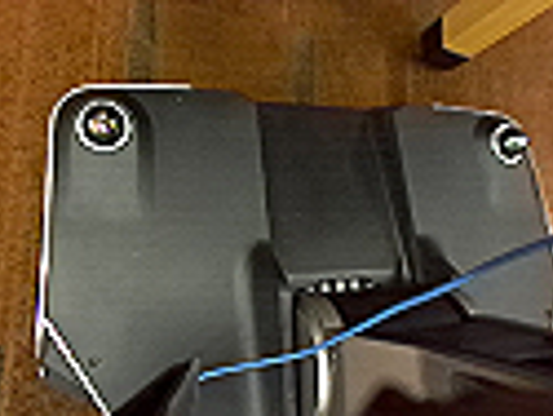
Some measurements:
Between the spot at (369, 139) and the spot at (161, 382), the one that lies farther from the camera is the spot at (369, 139).
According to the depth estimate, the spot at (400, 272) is 50.9 cm from the camera.
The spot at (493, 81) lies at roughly 99.7 cm from the camera.
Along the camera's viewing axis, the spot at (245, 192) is 44.2 cm out.
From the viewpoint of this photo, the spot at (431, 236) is 50.7 cm away.
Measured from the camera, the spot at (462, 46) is 85.8 cm away.
